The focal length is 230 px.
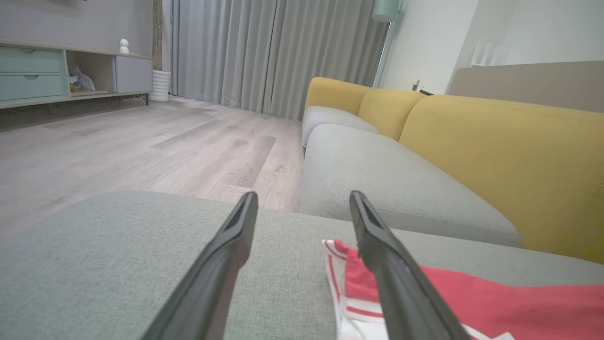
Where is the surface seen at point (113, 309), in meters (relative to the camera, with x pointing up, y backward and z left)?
(-0.103, -0.176, 0.149)

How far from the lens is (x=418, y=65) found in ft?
6.882

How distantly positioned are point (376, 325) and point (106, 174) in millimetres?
1319

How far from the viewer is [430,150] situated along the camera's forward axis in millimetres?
1177

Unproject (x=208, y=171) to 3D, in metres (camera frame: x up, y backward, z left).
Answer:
(0.046, -1.295, 0.524)

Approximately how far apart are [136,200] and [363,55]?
359.4 cm

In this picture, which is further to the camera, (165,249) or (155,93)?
(155,93)

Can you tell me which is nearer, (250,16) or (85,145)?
(85,145)

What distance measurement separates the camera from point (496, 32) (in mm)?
1475

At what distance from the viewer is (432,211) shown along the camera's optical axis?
564mm

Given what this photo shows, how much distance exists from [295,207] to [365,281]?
91.4cm

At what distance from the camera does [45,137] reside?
4.174ft

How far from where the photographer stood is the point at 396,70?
2.611 metres

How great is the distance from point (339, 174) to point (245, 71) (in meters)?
3.203

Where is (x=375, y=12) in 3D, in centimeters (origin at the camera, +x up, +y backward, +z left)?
(195.2, -263.8, -86.9)

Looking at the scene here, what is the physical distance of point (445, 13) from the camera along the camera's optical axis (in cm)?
179.2

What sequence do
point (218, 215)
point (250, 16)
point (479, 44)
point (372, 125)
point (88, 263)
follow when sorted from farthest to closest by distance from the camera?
point (250, 16)
point (372, 125)
point (479, 44)
point (218, 215)
point (88, 263)

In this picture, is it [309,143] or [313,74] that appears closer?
[309,143]

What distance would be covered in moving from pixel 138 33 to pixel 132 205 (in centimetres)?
317.9

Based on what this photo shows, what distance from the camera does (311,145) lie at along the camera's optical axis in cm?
116.9

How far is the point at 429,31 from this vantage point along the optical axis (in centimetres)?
201.3

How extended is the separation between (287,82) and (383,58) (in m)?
1.377

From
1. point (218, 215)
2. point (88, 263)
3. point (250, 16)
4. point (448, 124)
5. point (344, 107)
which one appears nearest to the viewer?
point (88, 263)
